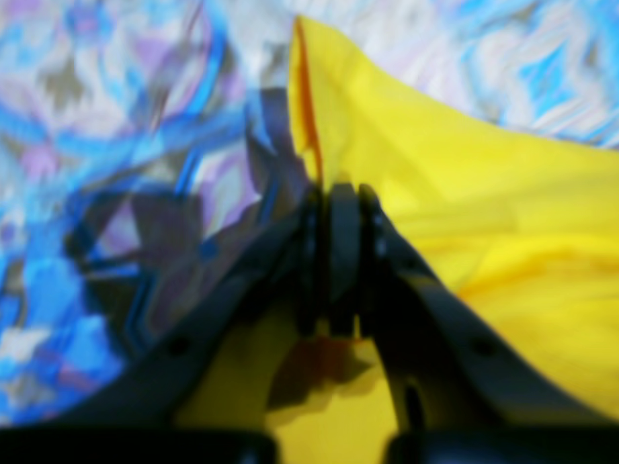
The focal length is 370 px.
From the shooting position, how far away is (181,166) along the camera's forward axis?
0.144 metres

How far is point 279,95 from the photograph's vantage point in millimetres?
150

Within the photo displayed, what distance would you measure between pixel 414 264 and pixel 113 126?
0.394ft

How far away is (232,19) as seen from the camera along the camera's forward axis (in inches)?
5.77

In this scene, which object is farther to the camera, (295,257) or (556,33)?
(556,33)

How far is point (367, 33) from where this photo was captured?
0.161 meters

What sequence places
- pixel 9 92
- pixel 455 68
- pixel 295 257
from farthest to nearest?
pixel 455 68 > pixel 9 92 > pixel 295 257

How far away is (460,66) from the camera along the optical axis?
16.8cm

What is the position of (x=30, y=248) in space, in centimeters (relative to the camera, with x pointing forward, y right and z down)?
(13.6, -9.8, 0.6)

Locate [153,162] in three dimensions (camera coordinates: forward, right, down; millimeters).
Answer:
(142, -58, -26)

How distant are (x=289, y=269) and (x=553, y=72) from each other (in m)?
0.181

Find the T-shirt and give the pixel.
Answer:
(540, 241)

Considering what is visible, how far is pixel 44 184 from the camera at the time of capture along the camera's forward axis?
0.137m

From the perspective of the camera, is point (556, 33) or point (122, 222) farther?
point (556, 33)

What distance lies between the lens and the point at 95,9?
0.139 metres

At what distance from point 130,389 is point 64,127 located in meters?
0.117

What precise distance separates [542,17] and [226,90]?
6.43 inches

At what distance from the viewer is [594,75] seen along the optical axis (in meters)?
0.183
